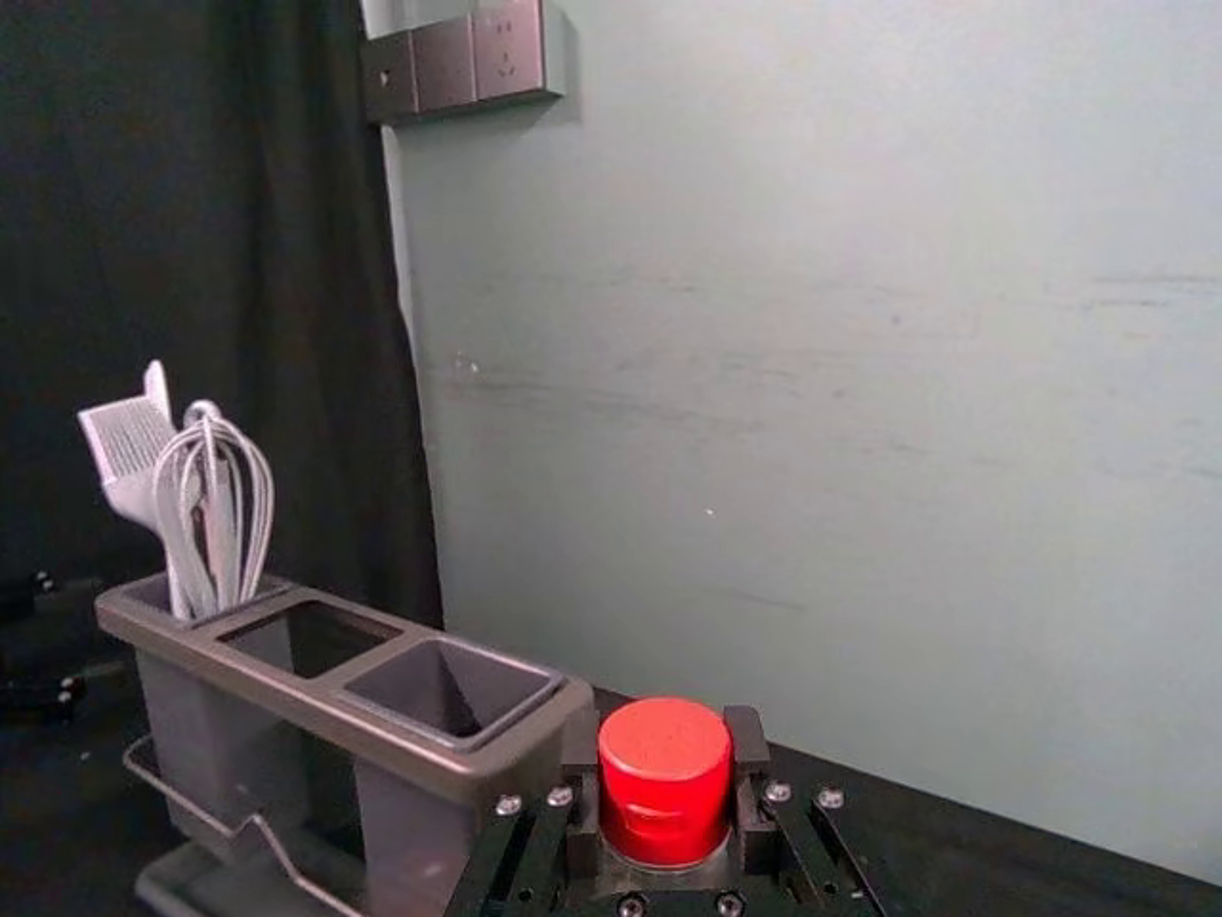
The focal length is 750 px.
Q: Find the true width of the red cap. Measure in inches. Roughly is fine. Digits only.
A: 1
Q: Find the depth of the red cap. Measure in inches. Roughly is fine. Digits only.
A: 5
